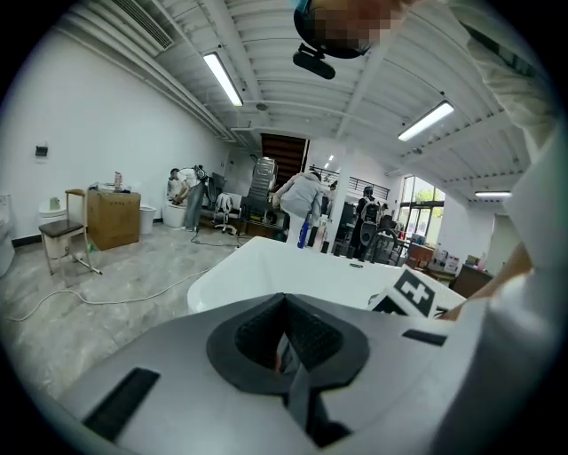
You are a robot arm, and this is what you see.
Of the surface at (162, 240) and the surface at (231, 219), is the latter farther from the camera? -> Yep.
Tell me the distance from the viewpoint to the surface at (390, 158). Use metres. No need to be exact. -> 2.8 metres.
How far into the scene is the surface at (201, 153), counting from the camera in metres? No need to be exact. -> 3.0 metres.
